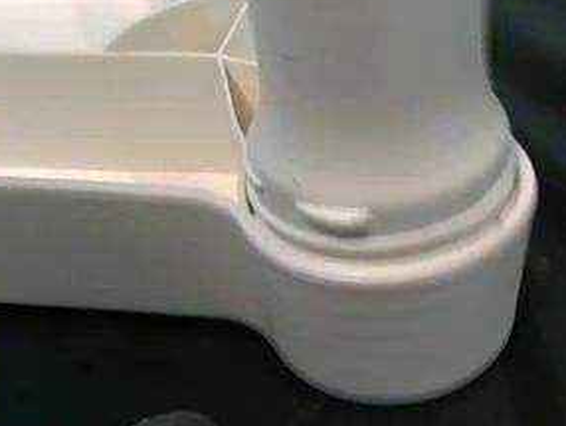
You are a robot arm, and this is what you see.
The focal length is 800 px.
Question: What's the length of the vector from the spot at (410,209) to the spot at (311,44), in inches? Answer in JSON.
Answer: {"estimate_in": 1.3}

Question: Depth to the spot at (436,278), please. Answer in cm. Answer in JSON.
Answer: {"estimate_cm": 14.6}

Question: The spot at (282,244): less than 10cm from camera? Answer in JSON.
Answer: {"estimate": false}

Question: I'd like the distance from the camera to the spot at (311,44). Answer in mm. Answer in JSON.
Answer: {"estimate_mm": 127}

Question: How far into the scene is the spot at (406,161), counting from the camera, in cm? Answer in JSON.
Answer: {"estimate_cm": 13.9}

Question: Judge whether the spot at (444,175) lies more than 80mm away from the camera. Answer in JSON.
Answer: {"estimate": true}

